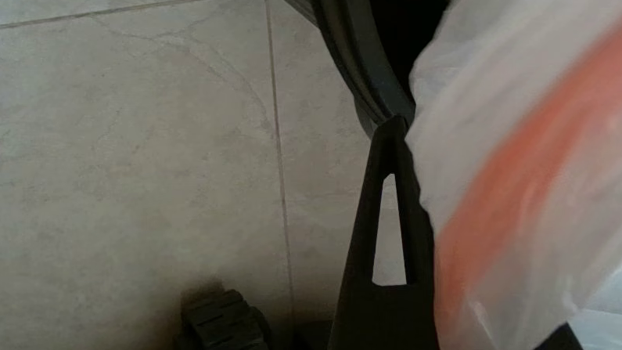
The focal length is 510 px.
checking depth order, the surface at column 252, row 333 or the surface at column 285, row 265 nearer the camera?
surface at column 252, row 333

Can you measure the surface at column 228, row 195 to the surface at column 222, row 48? Use millimetres. Leave out the unit.
139

If I'm looking through this camera, how far away is the surface at column 222, row 48? Use millimetres. Leave out the unit.
401

I need to know if the surface at column 333, row 241 is closer than 1000 mm to the camera.
yes

The surface at column 193, row 142 — depth? Use millimetres. Leave out the unit.
434

